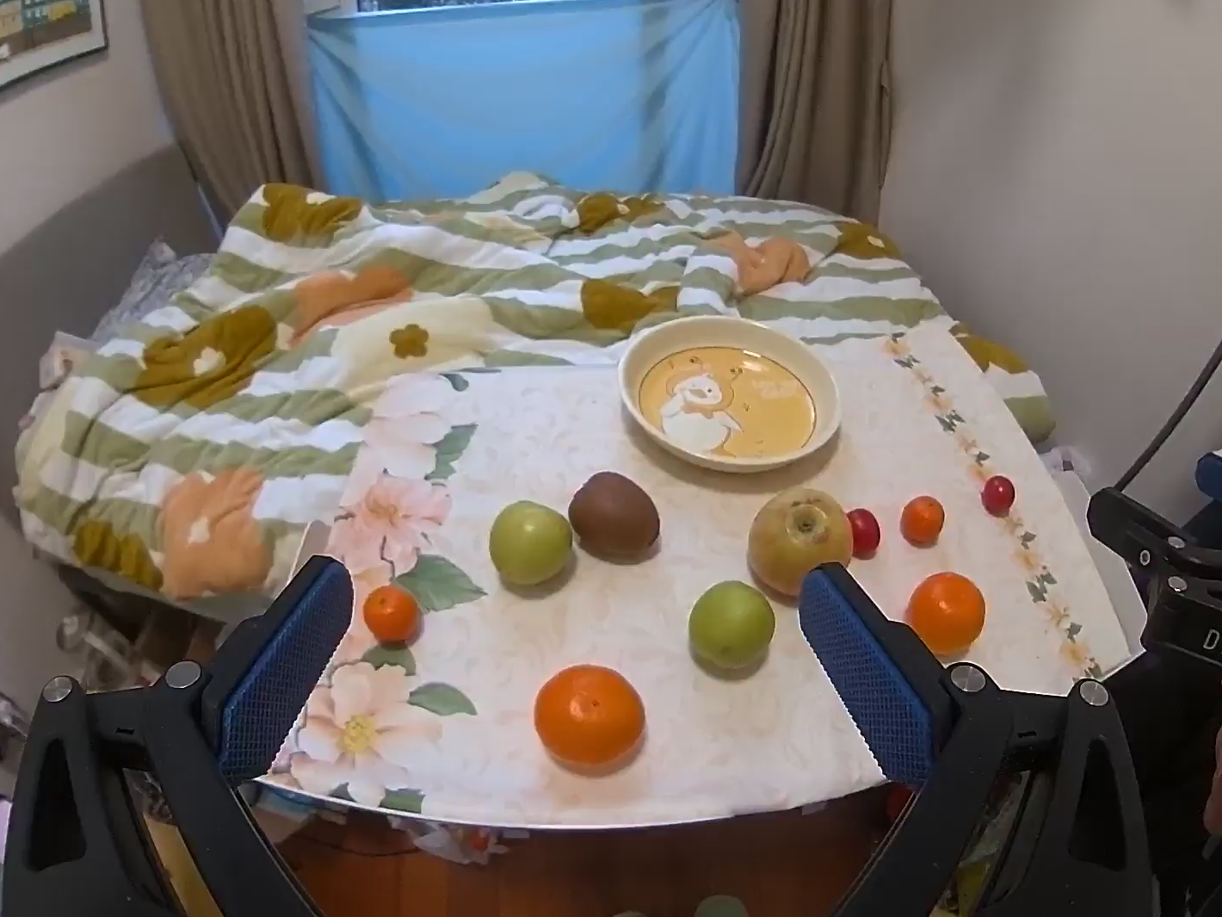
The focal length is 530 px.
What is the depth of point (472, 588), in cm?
34.6
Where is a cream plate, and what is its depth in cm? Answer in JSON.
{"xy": [732, 394], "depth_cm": 47.7}
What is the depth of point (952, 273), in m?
1.057
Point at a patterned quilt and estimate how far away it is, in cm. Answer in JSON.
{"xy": [177, 468], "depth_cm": 68.0}
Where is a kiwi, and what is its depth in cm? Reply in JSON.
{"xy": [613, 515], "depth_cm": 34.8}
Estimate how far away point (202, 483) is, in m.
0.666
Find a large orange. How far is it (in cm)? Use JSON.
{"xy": [589, 713], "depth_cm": 23.6}
